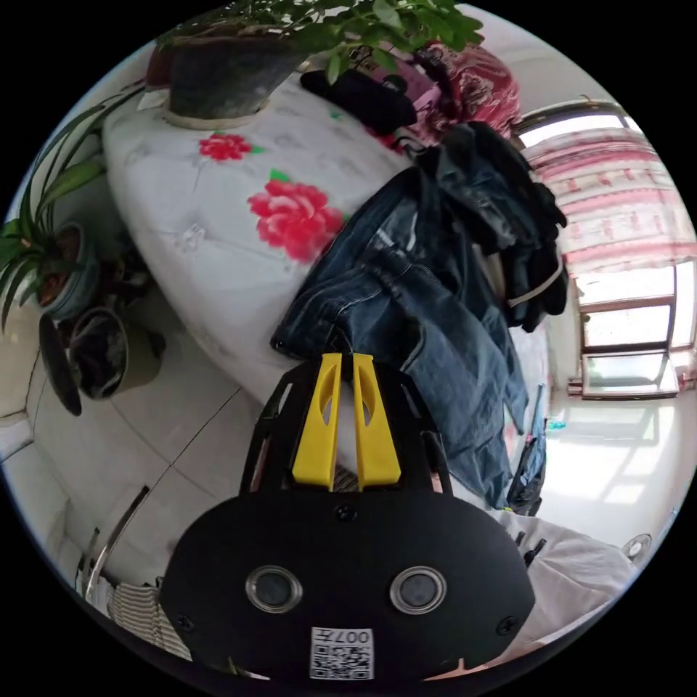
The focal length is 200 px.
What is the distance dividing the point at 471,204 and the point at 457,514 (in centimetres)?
58.0

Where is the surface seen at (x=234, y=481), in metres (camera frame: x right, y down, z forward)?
(-0.578, 0.633, 0.802)

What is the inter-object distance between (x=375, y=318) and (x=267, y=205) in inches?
7.08

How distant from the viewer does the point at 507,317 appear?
1.857ft

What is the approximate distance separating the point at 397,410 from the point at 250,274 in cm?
18.0

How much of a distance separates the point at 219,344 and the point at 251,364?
40 mm

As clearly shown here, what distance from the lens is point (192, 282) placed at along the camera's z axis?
152 mm

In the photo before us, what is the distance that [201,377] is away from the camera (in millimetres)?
785

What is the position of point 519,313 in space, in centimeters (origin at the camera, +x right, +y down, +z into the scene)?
(56.0, -13.5, 53.0)

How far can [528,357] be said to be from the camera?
846 mm

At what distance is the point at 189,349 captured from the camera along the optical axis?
769 mm

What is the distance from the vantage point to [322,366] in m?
0.11

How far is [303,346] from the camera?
0.18 m

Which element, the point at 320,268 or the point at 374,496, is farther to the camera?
the point at 320,268

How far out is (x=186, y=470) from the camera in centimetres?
67.3

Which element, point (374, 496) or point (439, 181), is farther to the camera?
point (439, 181)

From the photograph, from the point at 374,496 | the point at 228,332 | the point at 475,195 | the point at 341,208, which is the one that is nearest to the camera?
the point at 374,496

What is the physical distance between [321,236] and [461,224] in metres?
0.46

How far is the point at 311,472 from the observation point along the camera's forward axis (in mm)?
61

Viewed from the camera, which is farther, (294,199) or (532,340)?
(532,340)

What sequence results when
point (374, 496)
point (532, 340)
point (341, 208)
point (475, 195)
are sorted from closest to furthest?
point (374, 496) < point (341, 208) < point (475, 195) < point (532, 340)

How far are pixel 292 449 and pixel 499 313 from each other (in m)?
0.54

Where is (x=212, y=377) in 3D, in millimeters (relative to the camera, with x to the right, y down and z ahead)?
(-640, 111, 813)
